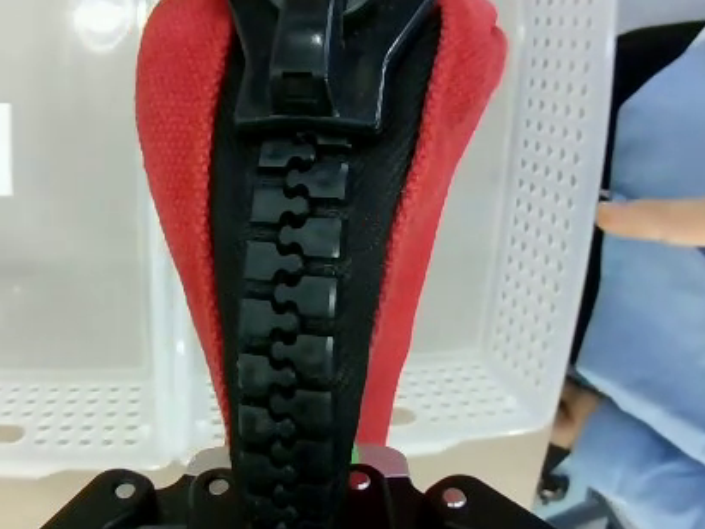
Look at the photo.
Q1. Please give distance of point (500,54) from point (43,445).
[A] 0.631m
[B] 0.131m
[C] 0.288m
A1. C

Q2. Who is nearer to the camera, point (517,232) or point (403,225)?
[A] point (517,232)
[B] point (403,225)
A2. B

Q3. What's the depth to point (479,232)?
[A] 0.377m
[B] 0.719m
[C] 1.372m
[D] 2.616m
A3. A

Q4. How far do you reckon point (403,225) is from point (479,232)?
[A] 0.190m
[B] 0.299m
A4. B

Q5. Could you check which is nearer to the camera, point (216,256) or point (43,445)?
[A] point (216,256)
[B] point (43,445)
A5. A

